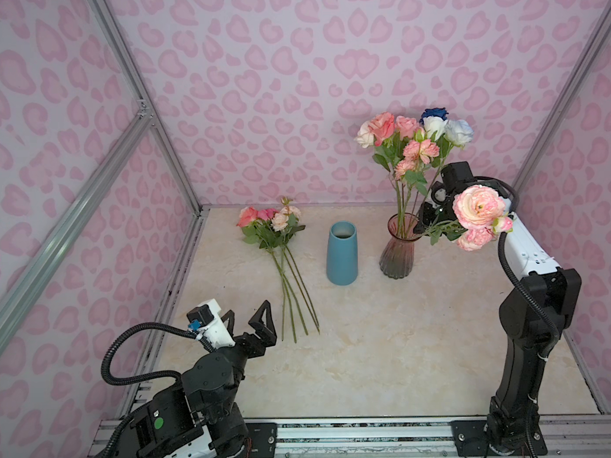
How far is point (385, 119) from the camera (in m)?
0.775
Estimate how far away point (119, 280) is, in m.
0.860
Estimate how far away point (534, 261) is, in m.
0.539
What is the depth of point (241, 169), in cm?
114.8
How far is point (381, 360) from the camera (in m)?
0.870
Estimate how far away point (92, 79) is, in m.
0.754
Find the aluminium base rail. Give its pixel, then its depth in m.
(268, 448), 0.737 m
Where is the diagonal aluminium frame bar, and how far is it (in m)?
(6, 315), 0.527 m
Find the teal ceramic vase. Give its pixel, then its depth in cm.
(342, 256), 93.3 cm
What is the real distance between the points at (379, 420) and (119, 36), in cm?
112.1
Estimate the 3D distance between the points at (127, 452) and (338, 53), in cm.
94.7
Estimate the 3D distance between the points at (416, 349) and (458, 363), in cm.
11.3
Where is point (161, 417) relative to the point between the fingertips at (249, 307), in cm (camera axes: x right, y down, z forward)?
-8.3, 12.4, -19.0
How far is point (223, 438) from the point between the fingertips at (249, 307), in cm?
25.0
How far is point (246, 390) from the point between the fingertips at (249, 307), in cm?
28.3
